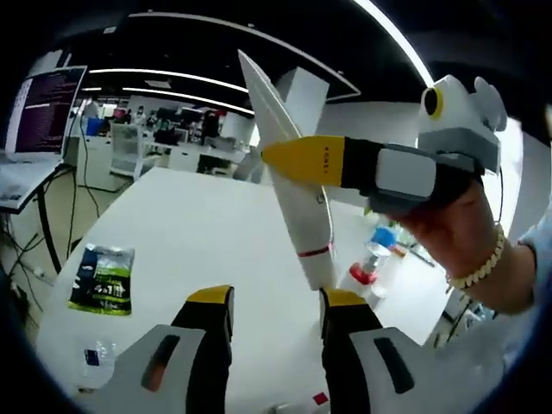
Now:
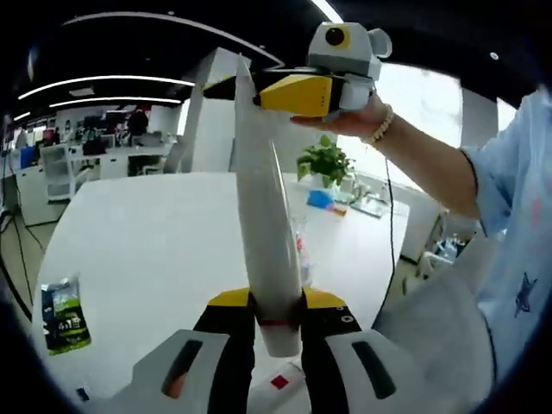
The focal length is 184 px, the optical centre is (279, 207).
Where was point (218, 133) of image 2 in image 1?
hidden
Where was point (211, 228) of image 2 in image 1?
[282, 243]
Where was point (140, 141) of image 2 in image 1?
[213, 142]
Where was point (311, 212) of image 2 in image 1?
[374, 248]
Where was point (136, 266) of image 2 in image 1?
[202, 259]
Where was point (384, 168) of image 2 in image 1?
hidden
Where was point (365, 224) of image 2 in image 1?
[420, 269]
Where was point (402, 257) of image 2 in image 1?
[444, 313]
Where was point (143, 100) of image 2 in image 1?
[219, 105]
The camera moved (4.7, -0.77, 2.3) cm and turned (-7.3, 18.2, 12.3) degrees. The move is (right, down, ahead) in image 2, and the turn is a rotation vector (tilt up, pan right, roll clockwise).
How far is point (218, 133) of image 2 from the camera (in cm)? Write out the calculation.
Same point in image 1: hidden, so can't triangulate
Estimated depth ≈ 276.8 cm
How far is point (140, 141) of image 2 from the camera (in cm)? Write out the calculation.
Same point in image 1: (213, 142)
Lens distortion: too large to triangulate
Estimated depth ≈ 252.1 cm
